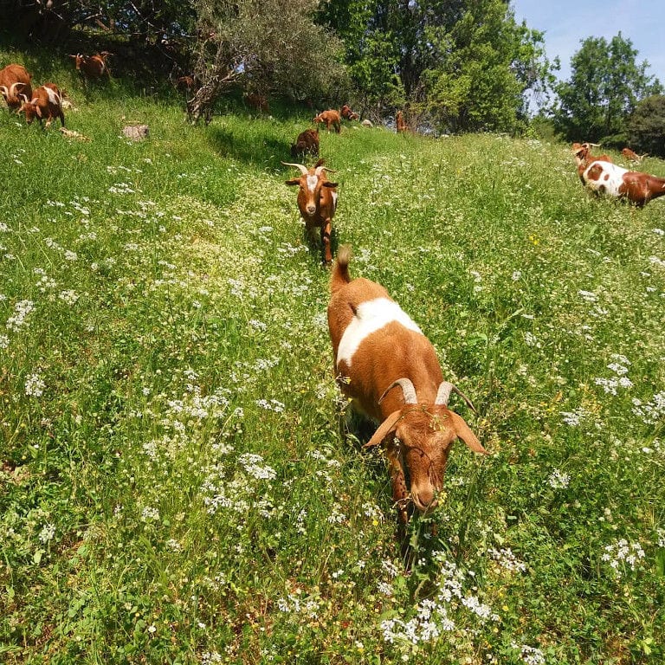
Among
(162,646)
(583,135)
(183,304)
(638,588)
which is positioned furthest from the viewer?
(583,135)

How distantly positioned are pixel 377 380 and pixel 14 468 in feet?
9.75

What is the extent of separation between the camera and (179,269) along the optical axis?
6.39 metres

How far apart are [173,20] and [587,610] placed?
2211cm

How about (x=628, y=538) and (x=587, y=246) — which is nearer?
(x=628, y=538)

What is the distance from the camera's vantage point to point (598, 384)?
14.8ft

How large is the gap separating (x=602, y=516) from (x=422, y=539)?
1499 millimetres

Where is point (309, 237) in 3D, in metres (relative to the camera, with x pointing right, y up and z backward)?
(-0.48, 1.96, -8.91)

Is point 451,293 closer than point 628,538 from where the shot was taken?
No

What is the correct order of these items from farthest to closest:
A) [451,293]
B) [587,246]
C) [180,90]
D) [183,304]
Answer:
[180,90], [587,246], [451,293], [183,304]

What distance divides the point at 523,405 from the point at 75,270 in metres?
5.37

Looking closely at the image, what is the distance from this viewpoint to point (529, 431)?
4.31m

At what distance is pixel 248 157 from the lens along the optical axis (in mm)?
13680

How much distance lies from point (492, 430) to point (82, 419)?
12.4 feet

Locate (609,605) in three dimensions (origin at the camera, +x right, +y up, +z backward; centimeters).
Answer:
(199, -196, -309)

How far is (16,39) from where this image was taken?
14859 millimetres

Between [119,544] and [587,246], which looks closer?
[119,544]

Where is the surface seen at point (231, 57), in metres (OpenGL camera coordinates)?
(-3.11, 8.48, -13.27)

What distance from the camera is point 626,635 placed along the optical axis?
114 inches

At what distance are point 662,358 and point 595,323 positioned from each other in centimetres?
89

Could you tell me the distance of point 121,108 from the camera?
43.8 feet

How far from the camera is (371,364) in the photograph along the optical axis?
4164 millimetres

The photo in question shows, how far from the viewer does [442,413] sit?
3.12 m
